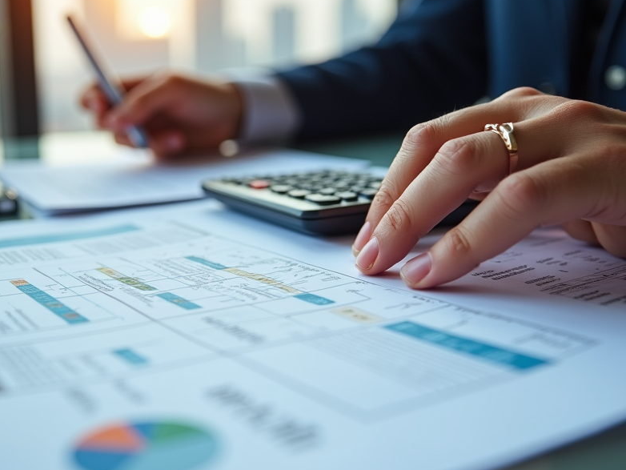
Would you say the pen or the spot at pixel <611, 158> is farther from the camera?
=> The pen.
Of the gold ring and the printed document at <146, 177>, which has the smaller depth?
=> The gold ring.
Please tell me the depth of the calculator as seen from the camera.
=> 0.544 m.
Measure the straight-line distance from the spot at pixel <226, 106> to the printed document at <146, 177>.
=> 0.123 m.
How far does the white shirt cuff lie from the point of view of this shot?
=> 0.807 m.
Distance from camera: which is greater, the spot at pixel <583, 120> or the spot at pixel <226, 106>?
=> The spot at pixel <226, 106>.
What's the depth to the spot at pixel <435, 378>?
=> 0.406 m.
